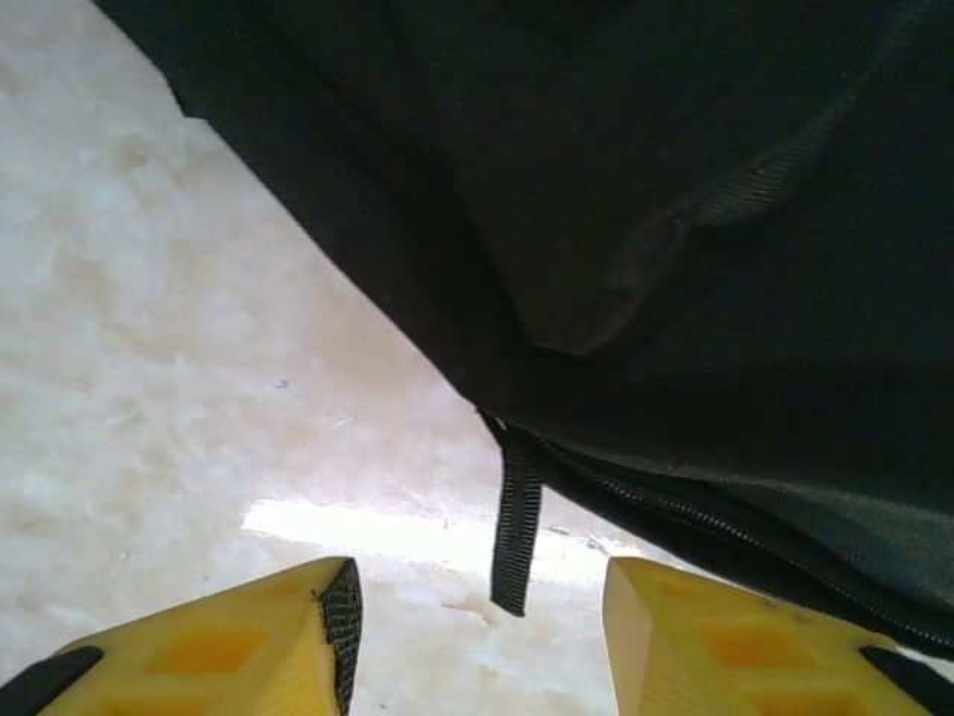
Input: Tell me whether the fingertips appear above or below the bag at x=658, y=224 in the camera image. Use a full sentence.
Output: The fingertips appear below the bag at x=658, y=224 in the camera image.
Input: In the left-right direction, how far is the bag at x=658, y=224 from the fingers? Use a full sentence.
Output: To line the gripper up with the bag, it needs to move 1.3 in to the right.
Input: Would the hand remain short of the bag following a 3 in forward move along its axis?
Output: no
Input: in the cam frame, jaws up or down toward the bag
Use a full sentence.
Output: From the wrist cam's viewpoint, getting the tool on the bag means going up.
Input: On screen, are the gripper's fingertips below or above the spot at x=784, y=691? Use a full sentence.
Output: The gripper's fingertips appear above the spot at x=784, y=691 in the picture.
